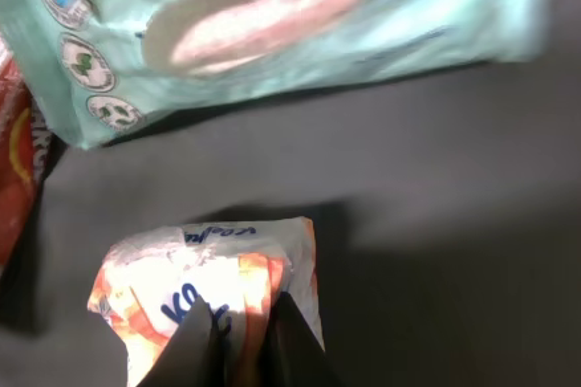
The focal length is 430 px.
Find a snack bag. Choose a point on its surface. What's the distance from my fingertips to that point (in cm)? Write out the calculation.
Where the fingertips would meet: at (236, 317), depth ≈ 9.5 cm
Snack bag: at (159, 20), depth ≈ 8.0 cm
Forward = object depth - fingertip depth = 8.0 - 9.5 = -1.5 cm
Right of the fingertips ≈ -1.4 cm
Down from the fingertips ≈ -6.1 cm
Straight-line distance = sqrt(forward^2 + right^2 + down^2) = sqrt((-1.5)^2 + (-1.4)^2 + (-6.1)^2) = 6.4 cm
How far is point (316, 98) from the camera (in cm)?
12.3
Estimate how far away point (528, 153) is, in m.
0.120
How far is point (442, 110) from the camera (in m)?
0.121
